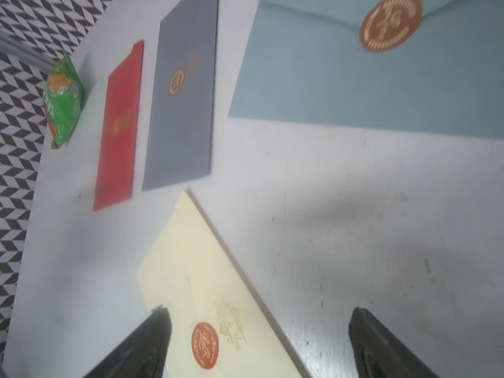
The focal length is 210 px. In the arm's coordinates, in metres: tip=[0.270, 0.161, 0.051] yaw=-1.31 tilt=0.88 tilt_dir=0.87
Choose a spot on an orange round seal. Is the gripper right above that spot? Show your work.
Orange round seal: at (205, 345)
Where the gripper would land: (287, 299)
Gap right in the image ≈ -0.069 m
Gap up in the image ≈ -0.040 m
Image right, in the arm's axes = (cos(yaw), sin(yaw)) = (cos(-1.31), sin(-1.31)) = (0.258, -0.966)
Image up, in the arm's axes = (-sin(yaw), cos(yaw)) = (0.966, 0.258)
Move = gap right × image right + gap up × image up = -0.069 × (0.258, -0.966) + (-0.040) × (0.966, 0.258) = (-0.056, 0.056) m
Goal = tip + move = (0.270, 0.161) + (-0.056, 0.056) = (0.214, 0.217) m
Distance to move = √((-0.056)² + 0.056²) = 0.079 m
Lined up (within 0.02 m)? 0.079 ≥ 0.02, so no
